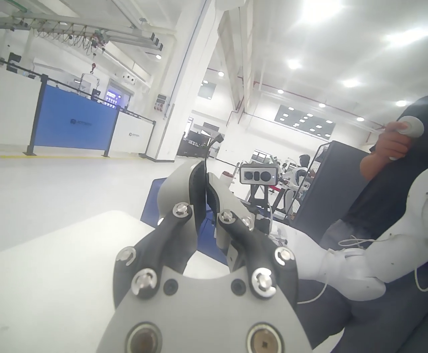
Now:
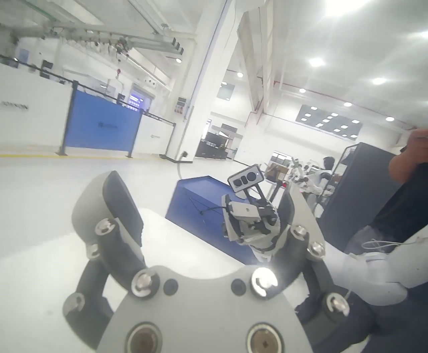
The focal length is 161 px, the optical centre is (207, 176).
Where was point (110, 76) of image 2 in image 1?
[85, 71]
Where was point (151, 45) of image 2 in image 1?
[129, 39]
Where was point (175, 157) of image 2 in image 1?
[155, 156]
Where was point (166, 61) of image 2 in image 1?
[145, 57]
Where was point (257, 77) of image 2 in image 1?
[238, 76]
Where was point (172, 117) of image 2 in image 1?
[152, 114]
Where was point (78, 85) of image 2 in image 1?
[48, 80]
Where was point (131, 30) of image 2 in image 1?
[107, 24]
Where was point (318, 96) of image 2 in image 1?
[295, 97]
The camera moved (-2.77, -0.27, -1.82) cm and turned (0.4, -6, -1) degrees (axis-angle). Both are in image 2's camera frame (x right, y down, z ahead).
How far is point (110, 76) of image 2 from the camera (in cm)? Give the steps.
Same point in image 1: (85, 71)
Lens distortion: too large to triangulate
Depth ≈ 457.5 cm
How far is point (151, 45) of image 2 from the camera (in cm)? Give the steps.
Same point in image 1: (129, 39)
Lens distortion: too large to triangulate
Depth ≈ 409.3 cm
